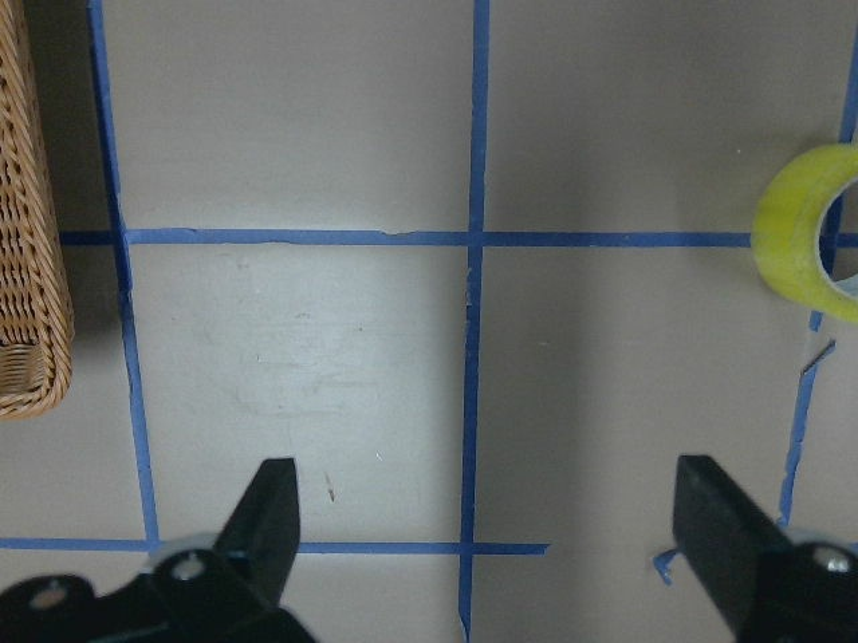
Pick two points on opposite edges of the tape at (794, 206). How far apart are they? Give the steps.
True size ≈ 9.7 cm
Edges: (804, 153), (804, 304)
Apparent size = 304 − 153 = 151 px
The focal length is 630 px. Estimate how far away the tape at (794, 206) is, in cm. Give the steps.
Depth = focal length × true size / apparent size = 630 × 9.7 / 151 = 40.5 cm
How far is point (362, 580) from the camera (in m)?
0.48
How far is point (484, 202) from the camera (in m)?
0.41
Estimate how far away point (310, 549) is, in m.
0.48
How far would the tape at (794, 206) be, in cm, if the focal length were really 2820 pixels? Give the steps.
Depth = focal length × true size / apparent size = 2820 × 9.7 / 151 = 181.2 cm
